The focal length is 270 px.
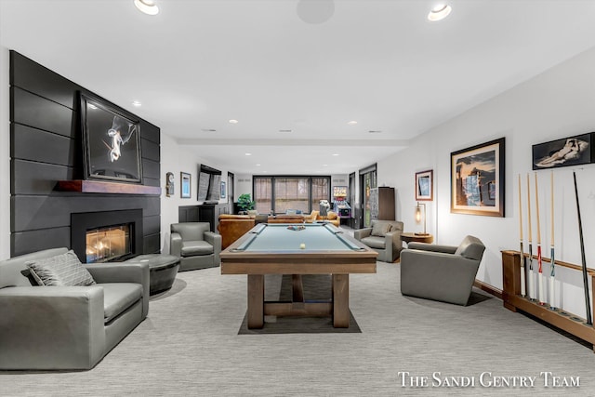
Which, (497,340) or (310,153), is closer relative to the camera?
(497,340)

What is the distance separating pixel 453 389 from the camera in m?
1.85

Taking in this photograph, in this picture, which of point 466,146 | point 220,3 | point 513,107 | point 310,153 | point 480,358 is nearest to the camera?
point 220,3

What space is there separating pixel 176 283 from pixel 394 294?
317 cm

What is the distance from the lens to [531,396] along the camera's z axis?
5.85 ft

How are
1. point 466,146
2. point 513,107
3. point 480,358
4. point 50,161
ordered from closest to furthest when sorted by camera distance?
1. point 480,358
2. point 50,161
3. point 513,107
4. point 466,146

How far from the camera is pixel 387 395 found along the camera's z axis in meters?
1.78

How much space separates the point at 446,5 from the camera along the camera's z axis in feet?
5.94

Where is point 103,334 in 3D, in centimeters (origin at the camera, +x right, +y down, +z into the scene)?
(-152, 106, 215)

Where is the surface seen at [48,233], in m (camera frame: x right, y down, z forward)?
(-2.48, 0.35, 2.73)

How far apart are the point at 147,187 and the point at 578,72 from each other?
17.1 ft

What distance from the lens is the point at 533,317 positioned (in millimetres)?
2900

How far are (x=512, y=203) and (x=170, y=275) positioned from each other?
4.49 metres

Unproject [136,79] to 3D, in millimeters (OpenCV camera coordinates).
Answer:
(-1751, -1292, 2977)

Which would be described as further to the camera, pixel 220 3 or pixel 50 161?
pixel 50 161

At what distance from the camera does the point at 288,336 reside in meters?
2.52

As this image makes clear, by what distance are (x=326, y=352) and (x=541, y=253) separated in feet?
8.44

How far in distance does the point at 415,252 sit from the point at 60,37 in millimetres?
4147

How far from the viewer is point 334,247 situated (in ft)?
8.89

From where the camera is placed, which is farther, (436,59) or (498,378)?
(436,59)

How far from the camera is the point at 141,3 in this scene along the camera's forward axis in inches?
70.5

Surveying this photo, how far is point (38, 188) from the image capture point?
2635 millimetres

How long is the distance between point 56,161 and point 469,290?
15.5 ft
